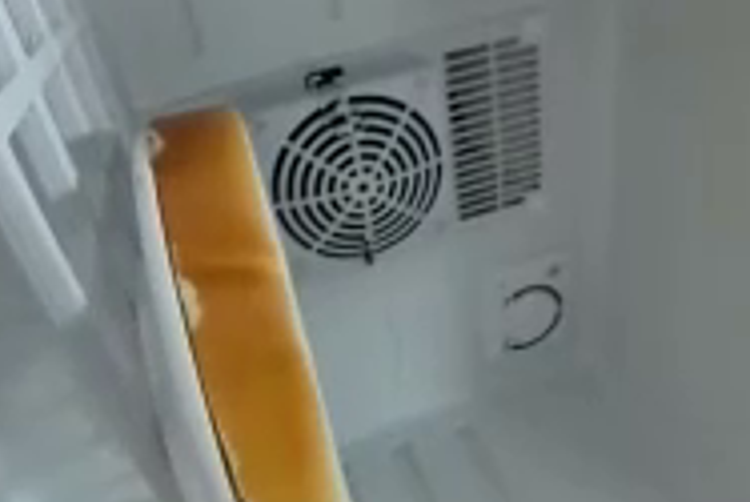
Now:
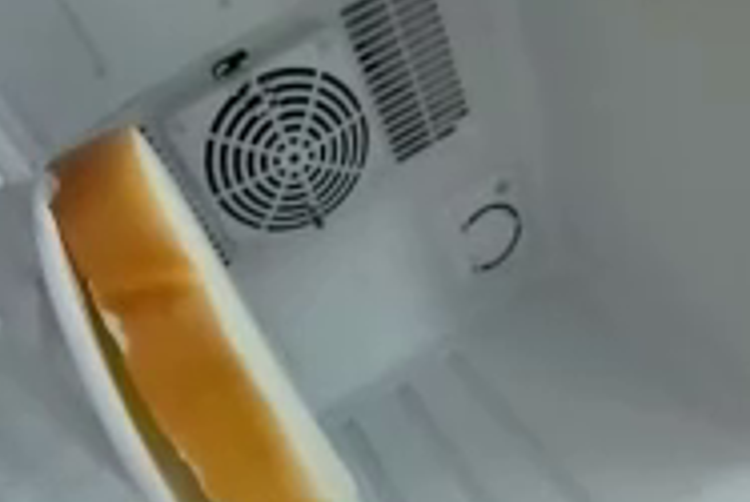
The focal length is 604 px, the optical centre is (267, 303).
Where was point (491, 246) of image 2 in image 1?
[527, 327]
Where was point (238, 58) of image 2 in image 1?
[334, 73]
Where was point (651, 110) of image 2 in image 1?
[728, 227]
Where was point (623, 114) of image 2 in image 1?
[697, 225]
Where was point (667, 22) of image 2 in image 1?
out of view
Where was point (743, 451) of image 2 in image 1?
out of view
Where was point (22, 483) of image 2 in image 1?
out of view
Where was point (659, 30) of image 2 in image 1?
out of view
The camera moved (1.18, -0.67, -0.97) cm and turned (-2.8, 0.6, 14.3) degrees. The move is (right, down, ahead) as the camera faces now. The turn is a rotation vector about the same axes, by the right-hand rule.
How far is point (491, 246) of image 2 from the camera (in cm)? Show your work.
Match in image 1: (527, 327)
Lens distortion: too large to triangulate
Depth by eye ≈ 35.6 cm
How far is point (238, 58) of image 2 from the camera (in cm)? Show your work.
Match in image 1: (334, 73)
Lens distortion: too large to triangulate
Depth by eye ≈ 24.8 cm
